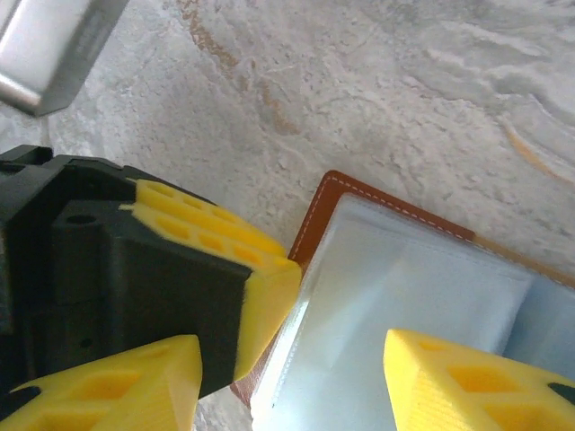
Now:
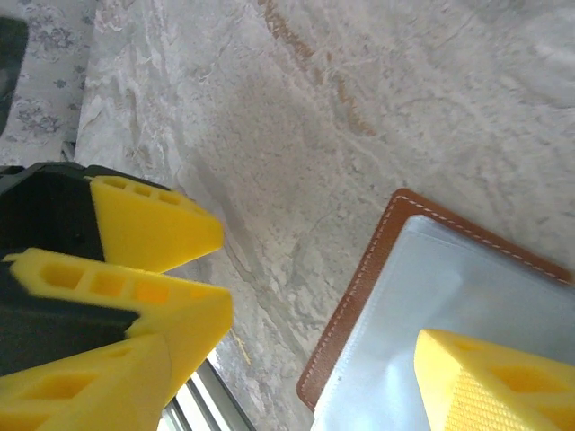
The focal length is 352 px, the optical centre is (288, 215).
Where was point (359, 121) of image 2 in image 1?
[284, 122]
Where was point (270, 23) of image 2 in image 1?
[196, 36]
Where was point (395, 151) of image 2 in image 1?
[318, 146]
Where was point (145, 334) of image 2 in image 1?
moved
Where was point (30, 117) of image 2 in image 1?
out of view
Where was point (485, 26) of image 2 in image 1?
[387, 35]
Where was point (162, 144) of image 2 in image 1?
hidden
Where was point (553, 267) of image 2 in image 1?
[459, 234]
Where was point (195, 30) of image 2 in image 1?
[117, 44]
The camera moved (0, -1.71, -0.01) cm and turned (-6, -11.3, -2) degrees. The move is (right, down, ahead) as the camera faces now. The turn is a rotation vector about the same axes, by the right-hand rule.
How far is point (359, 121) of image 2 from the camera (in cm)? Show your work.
In image 1: (284, 122)
Lens distortion: small
Without the rotation = (284, 122) rotated by (6, 11.3, 2) degrees = (359, 80)
Parallax in y = 80 - 121 = -41 px
Pixels from centre = 80 - 215 = -135 px
Depth = (focal length · move down - pixels from centre · move ahead) / parallax = (352 · (-1.71) - (-135) · (-0.01)) / (-41) = (-601.92 - 1.35) / (-41) = -603.27 / (-41) = 14.7 cm
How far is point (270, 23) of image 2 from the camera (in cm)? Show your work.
In image 1: (196, 36)
Lens distortion: small
Without the rotation = (196, 36) rotated by (6, 11.3, 2) degrees = (271, -9)
Parallax in y = -9 - 23 = -32 px
Pixels from centre = -9 - 215 = -224 px
Depth = (focal length · move down - pixels from centre · move ahead) / parallax = (352 · (-1.71) - (-224) · (-0.01)) / (-32) = (-601.92 - 2.24) / (-32) = -604.16 / (-32) = 18.9 cm
